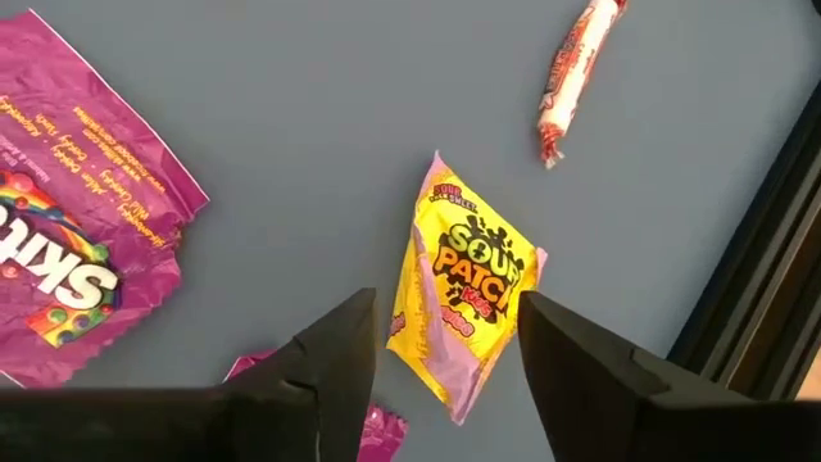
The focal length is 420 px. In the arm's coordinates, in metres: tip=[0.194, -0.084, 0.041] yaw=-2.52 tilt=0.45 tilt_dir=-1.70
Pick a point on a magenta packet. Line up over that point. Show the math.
Magenta packet: pixel (100, 194)
Spot straight below the gripper: (410, 283)
Error right in the picture ~ -0.093 m
Error up in the picture ~ 0.030 m
Picture right, in the arm's axes = (cos(yaw), sin(yaw)) = (cos(-2.52), sin(-2.52)) = (-0.813, -0.582)
Picture up, in the arm's axes = (-sin(yaw), cos(yaw)) = (0.582, -0.813)
Move = error right * picture right + error up * picture up = -0.093 * (-0.813, -0.582) + 0.030 * (0.582, -0.813) = (0.093, 0.030) m
New position = tip + move = (0.194, -0.084) + (0.093, 0.030) = (0.287, -0.054) m
Distance to move = sqrt(0.093**2 + 0.030**2) = 0.098 m
Lined up to begin with (within 0.02 m)? 0.098 >= 0.02, so no
